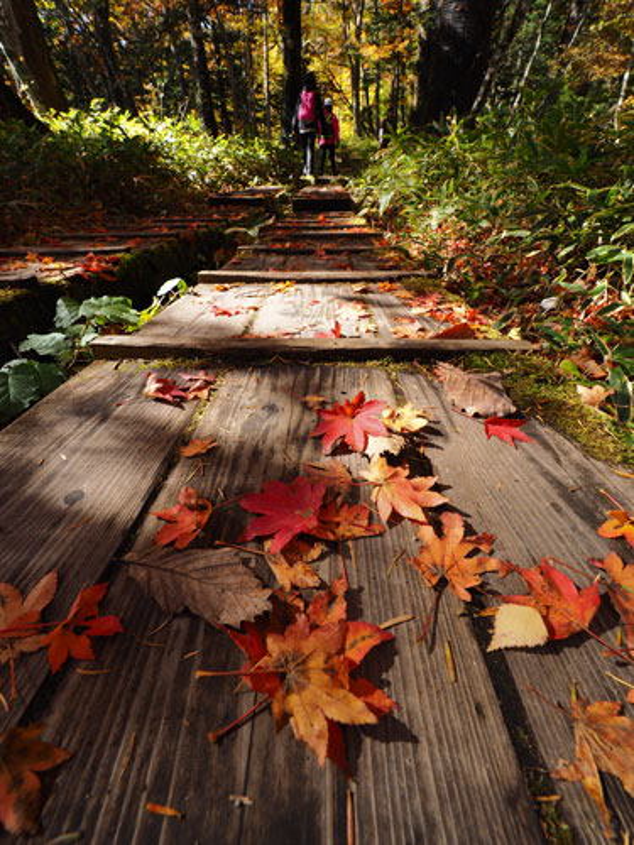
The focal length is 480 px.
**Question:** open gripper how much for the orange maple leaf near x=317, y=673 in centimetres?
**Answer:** 9.5 cm

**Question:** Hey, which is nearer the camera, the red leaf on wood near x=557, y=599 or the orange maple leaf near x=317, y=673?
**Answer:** the orange maple leaf

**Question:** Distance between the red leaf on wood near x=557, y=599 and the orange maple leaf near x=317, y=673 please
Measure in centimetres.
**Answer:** 16.9 cm

